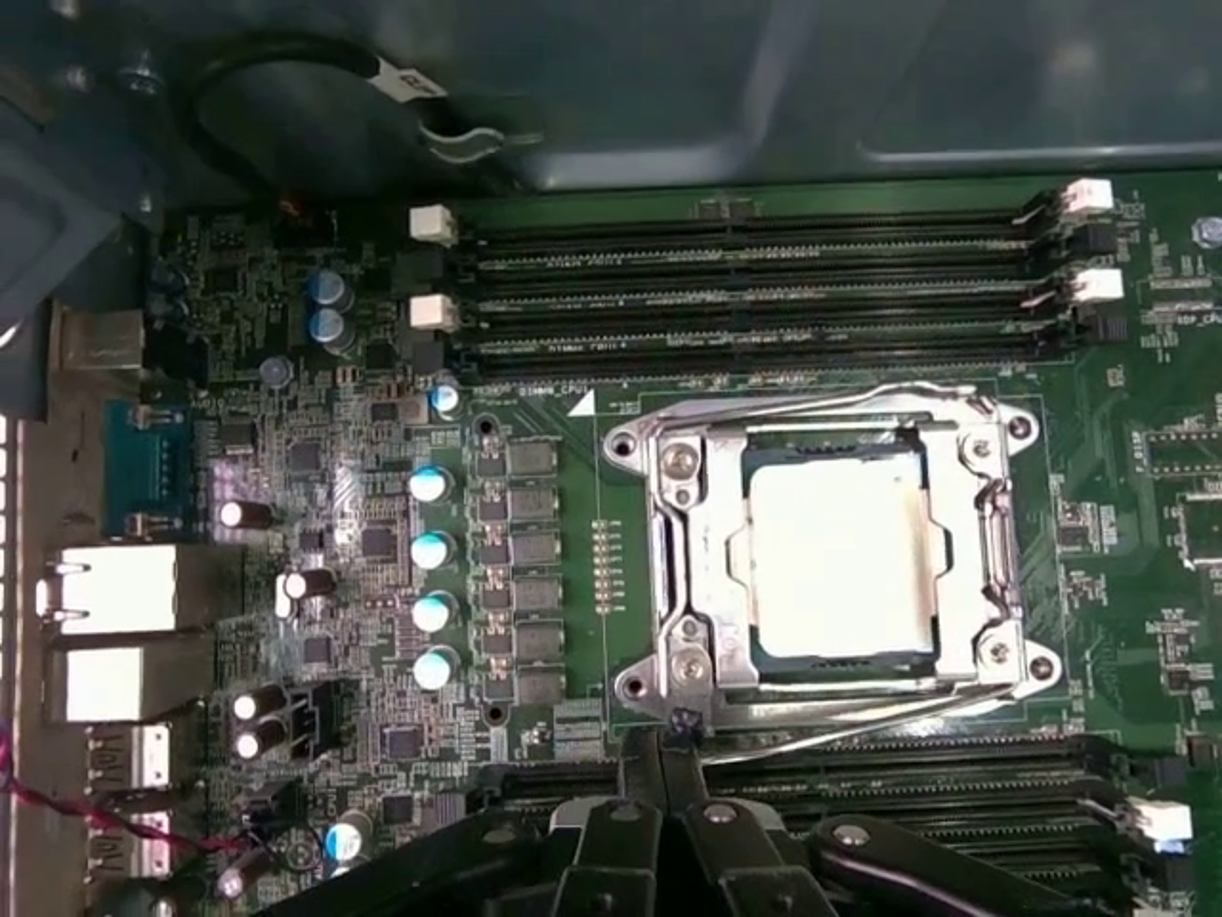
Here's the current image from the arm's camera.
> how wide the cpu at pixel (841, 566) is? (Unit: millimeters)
It's about 41 mm across.
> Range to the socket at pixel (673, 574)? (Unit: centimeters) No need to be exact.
Depth: 17 cm.
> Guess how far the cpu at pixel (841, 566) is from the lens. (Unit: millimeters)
170 mm or so.
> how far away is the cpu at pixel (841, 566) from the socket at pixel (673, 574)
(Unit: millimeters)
approx 38 mm
